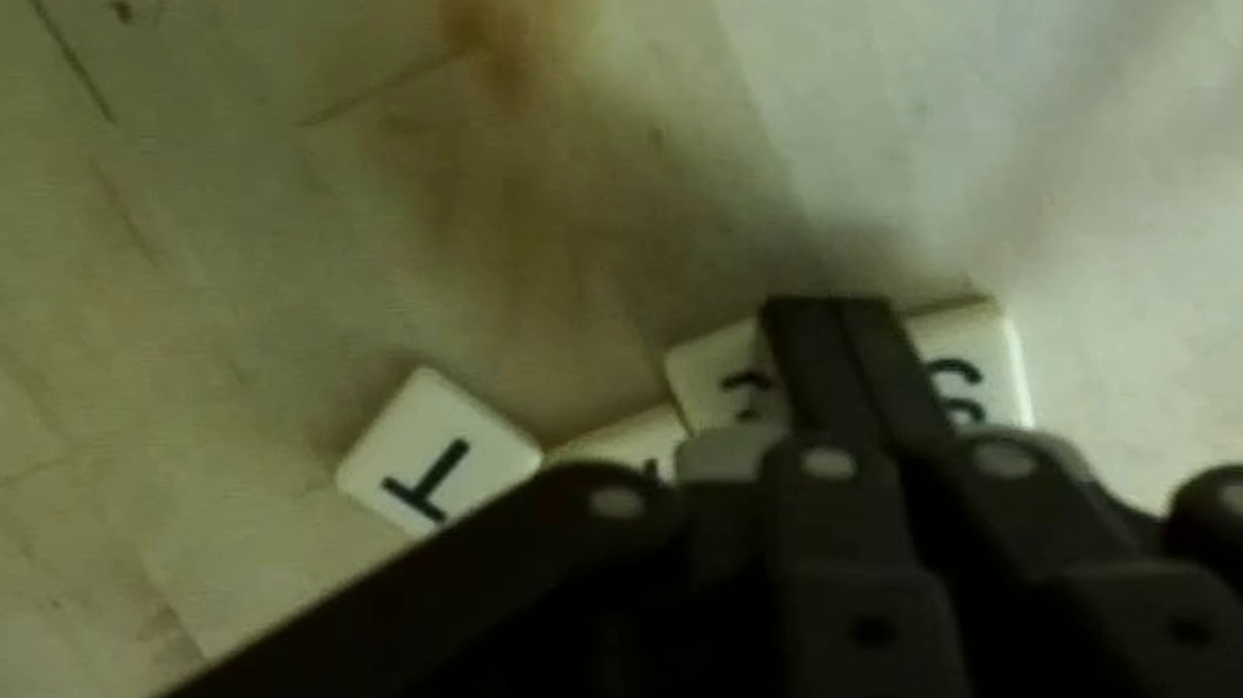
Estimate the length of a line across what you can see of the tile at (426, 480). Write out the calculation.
Actual size ≈ 1.9 cm
Edges: (393, 522), (486, 406)
Size in the image = √((486 - 393)² + (522 - 406)²) = 149 px
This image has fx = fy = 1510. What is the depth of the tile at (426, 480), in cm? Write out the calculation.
Distance from the camera = focal length × actual size / size in the image = 1510 × 1.9 / 149 = 19.3 cm
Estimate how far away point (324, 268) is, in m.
0.174
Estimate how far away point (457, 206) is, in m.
0.171
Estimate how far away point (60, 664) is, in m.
0.198
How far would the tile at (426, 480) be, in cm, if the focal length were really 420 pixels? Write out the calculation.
Distance from the camera = focal length × actual size / size in the image = 420 × 1.9 / 149 = 5.4 cm
